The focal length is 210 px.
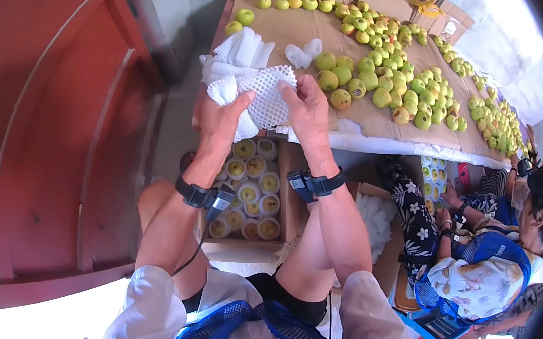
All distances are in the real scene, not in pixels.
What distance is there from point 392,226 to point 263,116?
0.71m

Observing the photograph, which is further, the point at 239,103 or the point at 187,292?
the point at 187,292

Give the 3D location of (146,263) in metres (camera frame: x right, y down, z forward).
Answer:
(-0.212, 0.166, 0.289)

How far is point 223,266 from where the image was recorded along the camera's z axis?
0.79 metres

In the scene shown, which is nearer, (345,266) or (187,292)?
(345,266)

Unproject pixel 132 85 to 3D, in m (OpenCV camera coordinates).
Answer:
(-0.529, -0.326, 0.628)

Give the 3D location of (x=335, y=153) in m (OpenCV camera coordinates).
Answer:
(0.284, -0.071, 0.893)

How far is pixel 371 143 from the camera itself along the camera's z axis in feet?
1.78

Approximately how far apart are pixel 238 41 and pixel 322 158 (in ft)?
1.50

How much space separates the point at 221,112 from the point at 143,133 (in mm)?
691

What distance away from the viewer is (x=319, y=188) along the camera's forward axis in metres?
0.35

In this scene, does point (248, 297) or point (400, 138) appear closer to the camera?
point (248, 297)

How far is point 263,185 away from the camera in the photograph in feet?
2.43

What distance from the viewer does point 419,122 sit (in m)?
0.54

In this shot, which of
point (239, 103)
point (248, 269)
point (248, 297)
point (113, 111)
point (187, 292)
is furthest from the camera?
point (248, 269)

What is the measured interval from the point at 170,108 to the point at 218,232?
0.66 metres

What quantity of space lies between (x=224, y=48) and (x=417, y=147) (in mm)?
662

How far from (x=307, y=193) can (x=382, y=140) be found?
319 millimetres

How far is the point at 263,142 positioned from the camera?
783mm

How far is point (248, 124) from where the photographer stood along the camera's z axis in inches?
14.38

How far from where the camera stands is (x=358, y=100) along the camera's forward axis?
22.31 inches

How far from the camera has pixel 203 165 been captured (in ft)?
1.02

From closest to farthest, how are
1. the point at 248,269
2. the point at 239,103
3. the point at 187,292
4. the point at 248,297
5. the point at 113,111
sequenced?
1. the point at 239,103
2. the point at 187,292
3. the point at 248,297
4. the point at 113,111
5. the point at 248,269
